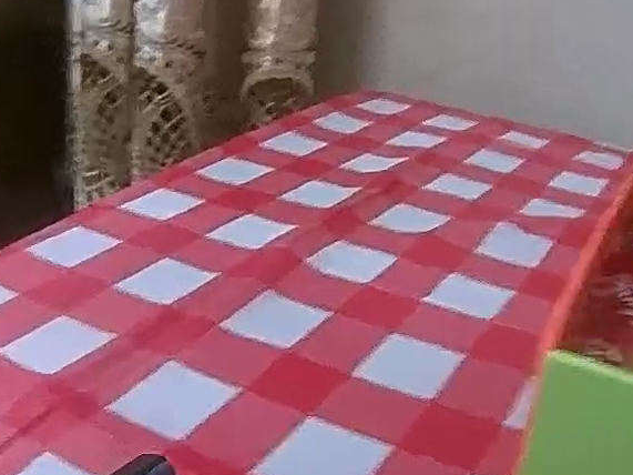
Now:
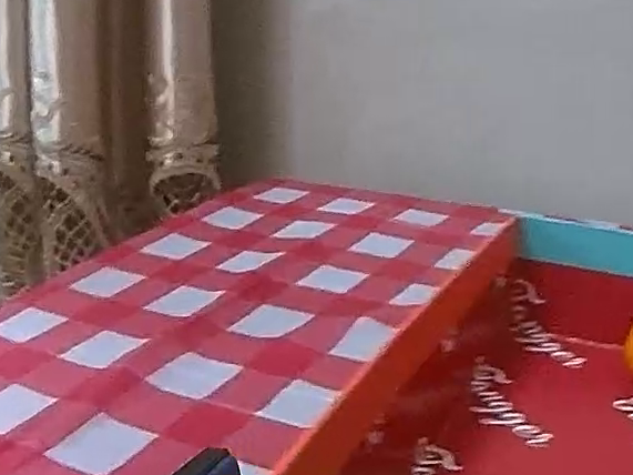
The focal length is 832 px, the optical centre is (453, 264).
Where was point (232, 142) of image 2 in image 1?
[326, 52]
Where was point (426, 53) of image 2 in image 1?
out of view
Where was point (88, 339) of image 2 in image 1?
[232, 221]
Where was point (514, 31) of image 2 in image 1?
out of view
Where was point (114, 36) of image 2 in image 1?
out of view
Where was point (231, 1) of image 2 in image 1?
out of view
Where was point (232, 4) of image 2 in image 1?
out of view
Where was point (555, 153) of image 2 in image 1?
out of view
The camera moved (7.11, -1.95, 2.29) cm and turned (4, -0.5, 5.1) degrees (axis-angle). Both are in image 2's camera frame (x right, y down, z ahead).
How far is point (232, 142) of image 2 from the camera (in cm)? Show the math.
Same point in image 1: (326, 52)
Lens distortion: too large to triangulate
Depth by eye ≈ 71.1 cm
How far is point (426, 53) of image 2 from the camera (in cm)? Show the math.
Same point in image 1: out of view, so can't triangulate
Depth by eye ≈ 62.9 cm
